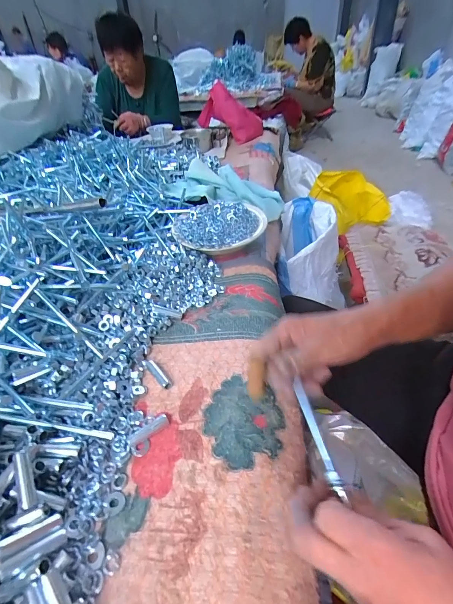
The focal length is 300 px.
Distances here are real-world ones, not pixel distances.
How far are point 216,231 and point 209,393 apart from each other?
291 mm

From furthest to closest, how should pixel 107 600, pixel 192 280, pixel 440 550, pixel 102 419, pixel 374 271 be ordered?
pixel 374 271
pixel 192 280
pixel 102 419
pixel 107 600
pixel 440 550

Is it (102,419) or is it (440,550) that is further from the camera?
(102,419)

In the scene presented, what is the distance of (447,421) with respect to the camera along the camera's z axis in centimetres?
31.5

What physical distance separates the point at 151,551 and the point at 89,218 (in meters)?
0.445

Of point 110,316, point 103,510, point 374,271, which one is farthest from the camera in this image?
point 374,271

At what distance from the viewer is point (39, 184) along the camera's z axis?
2.334 ft

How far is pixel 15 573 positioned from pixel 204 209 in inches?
21.37

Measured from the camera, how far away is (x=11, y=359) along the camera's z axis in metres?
0.345

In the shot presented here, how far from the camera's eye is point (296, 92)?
7.325ft

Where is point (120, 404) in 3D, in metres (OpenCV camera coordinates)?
(-0.116, 0.112, 0.330)

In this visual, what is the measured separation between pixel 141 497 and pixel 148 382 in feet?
0.398

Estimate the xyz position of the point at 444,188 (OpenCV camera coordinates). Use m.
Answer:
(1.188, -0.618, 1.652)

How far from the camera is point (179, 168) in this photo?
84.1 centimetres

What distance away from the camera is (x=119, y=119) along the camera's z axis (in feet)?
4.114

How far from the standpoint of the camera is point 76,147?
68.9 centimetres

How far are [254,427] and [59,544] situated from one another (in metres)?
0.180

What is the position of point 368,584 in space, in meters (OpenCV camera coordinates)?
(0.085, 0.170, 0.182)

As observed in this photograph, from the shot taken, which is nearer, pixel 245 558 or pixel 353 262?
pixel 245 558

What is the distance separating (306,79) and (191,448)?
2713mm

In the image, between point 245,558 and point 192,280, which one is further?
point 192,280

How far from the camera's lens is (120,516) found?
0.844 ft

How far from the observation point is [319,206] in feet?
2.726
